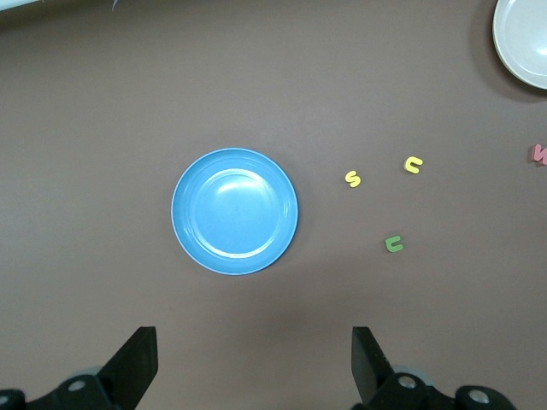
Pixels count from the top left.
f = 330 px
The distance between the camera and point [38, 166] comes out to 55.1 cm.
In camera coordinates, point [146, 170] has a depth of 54.2 cm.
The Euclidean distance from point [379, 183] to point [111, 247] measures 45.2 cm.
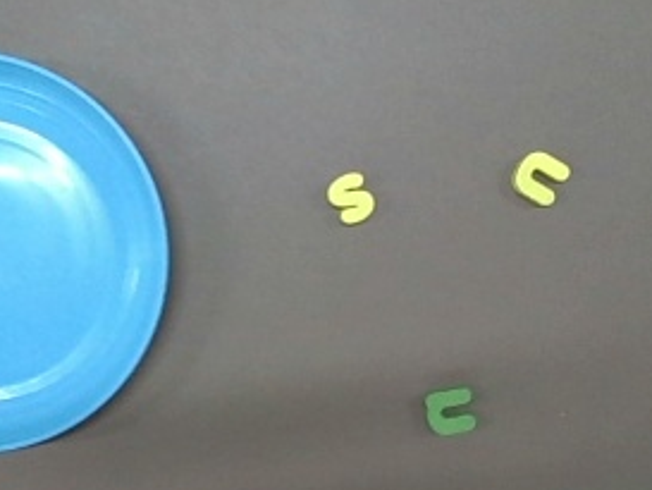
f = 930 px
The distance between the camera and point [493, 266] comes out to 48.9 cm.
In camera coordinates, point [407, 178] has a depth of 48.3 cm.
The Euclidean distance from point [407, 178] to point [87, 402] measures 19.9 cm.
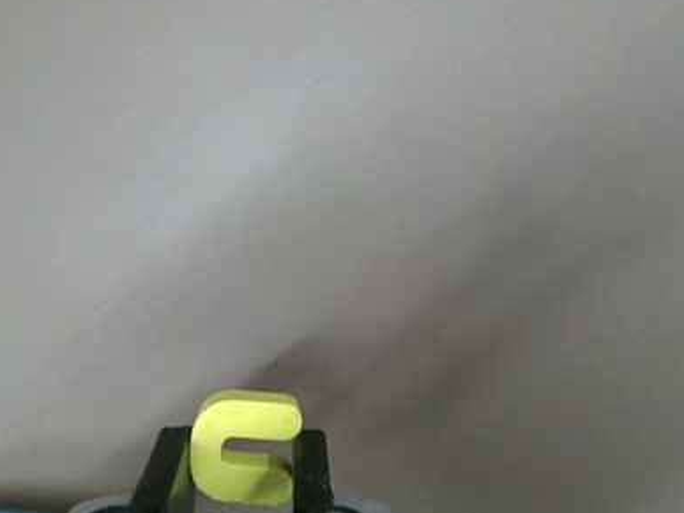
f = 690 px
The distance between the camera and point [677, 386] comes out to 23.0 cm.
In camera coordinates, point [262, 140] has a depth of 21.8 cm.
The Euclidean distance from point [262, 140] to point [159, 232] measures 4.5 cm.
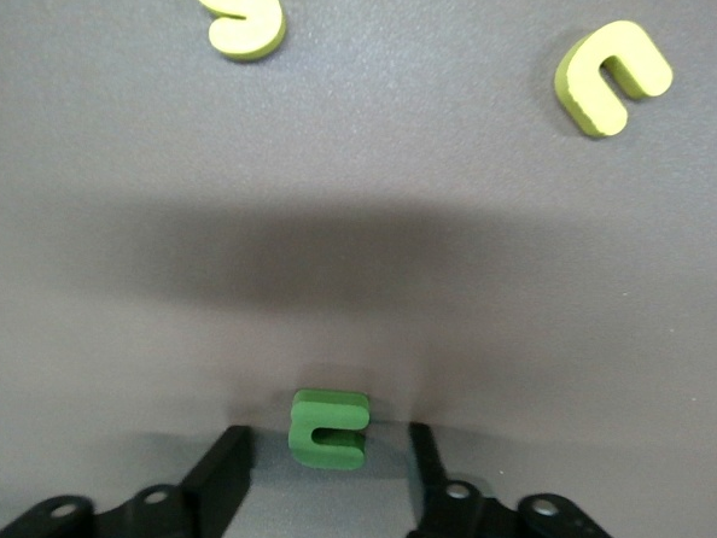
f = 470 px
The distance between the camera and point [98, 56] comes out to 12.1 cm.
In camera coordinates, point [658, 70] has a depth of 12.0 cm.
The Euclidean distance from point [456, 111] to point [658, 70] measures 5.2 cm.
